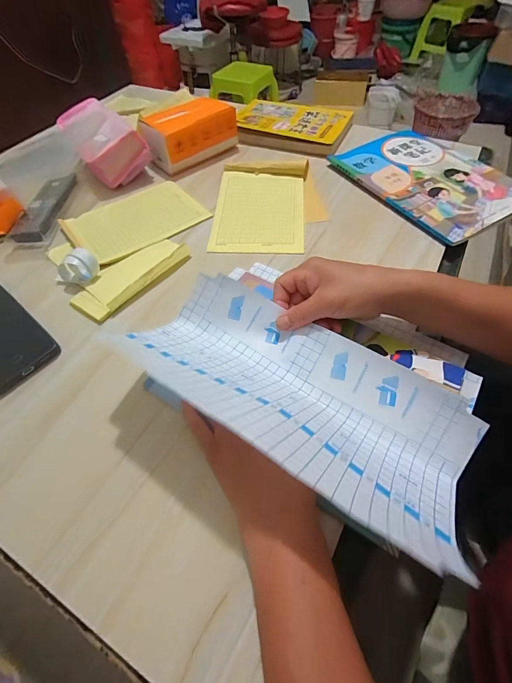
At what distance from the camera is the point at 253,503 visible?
8.92 inches

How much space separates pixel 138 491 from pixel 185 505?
42 millimetres

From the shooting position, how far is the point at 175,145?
529mm

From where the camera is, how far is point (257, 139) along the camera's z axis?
0.60 m

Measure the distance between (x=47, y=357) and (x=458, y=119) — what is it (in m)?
1.78

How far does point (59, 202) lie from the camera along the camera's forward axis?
1.676 ft

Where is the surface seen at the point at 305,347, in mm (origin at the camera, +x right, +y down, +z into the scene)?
(48, 6, 329)

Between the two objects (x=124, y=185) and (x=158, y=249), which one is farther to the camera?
(x=124, y=185)

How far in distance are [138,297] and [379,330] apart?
28.5cm

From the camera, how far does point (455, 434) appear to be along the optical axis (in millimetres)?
261

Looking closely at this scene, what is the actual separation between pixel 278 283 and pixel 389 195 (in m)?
0.27

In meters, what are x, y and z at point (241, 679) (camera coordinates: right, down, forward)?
(-0.009, 0.214, 0.211)

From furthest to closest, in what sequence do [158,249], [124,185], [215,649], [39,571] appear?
[124,185], [158,249], [39,571], [215,649]

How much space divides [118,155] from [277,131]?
277 mm

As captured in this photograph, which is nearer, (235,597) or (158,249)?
(235,597)

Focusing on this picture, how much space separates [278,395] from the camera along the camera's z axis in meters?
0.28

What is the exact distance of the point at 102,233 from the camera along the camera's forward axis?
46.7cm

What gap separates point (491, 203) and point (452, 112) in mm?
1481

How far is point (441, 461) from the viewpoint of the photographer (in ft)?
0.87

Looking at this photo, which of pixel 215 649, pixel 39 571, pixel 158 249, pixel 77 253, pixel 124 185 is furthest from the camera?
pixel 124 185

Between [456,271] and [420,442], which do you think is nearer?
[420,442]

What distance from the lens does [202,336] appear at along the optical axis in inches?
13.94

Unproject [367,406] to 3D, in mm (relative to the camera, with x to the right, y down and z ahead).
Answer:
(99, 57, 296)
